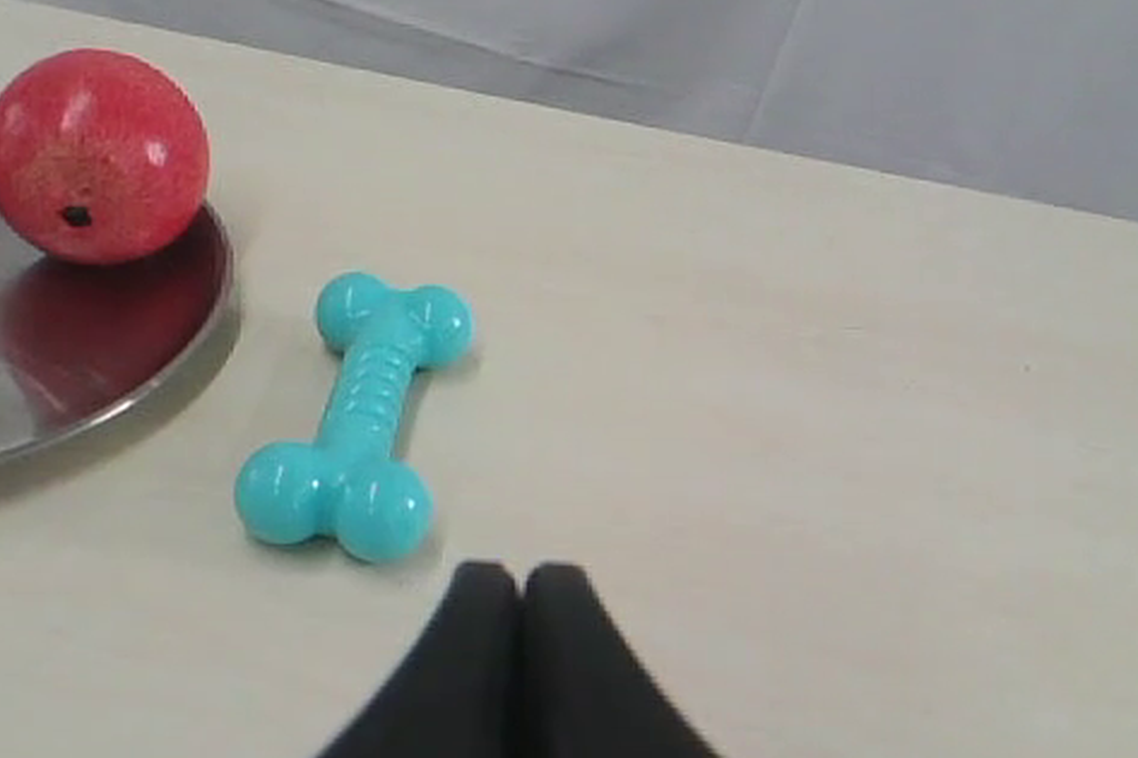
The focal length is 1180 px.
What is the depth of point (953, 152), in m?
1.005
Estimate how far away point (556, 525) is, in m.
0.388
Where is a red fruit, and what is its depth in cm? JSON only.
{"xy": [97, 157], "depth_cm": 42.2}
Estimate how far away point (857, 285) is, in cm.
55.5
